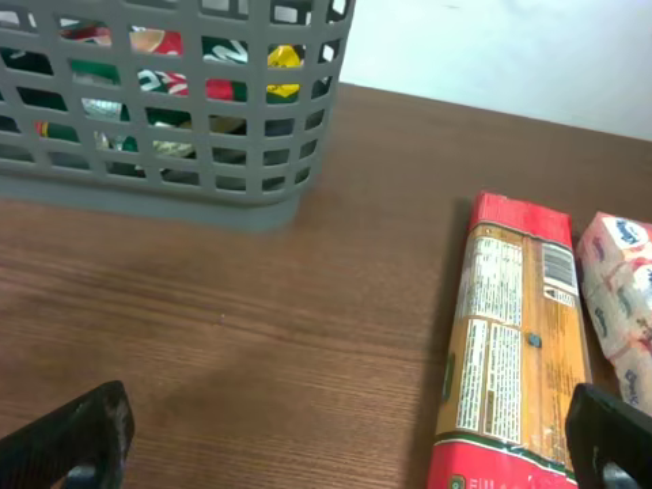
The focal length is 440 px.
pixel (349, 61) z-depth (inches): 22.3
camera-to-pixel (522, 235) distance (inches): 13.1
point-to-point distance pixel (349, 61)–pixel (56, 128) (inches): 15.1
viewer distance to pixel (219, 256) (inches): 12.8
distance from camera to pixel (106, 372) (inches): 9.8
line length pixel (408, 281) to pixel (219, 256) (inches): 5.5
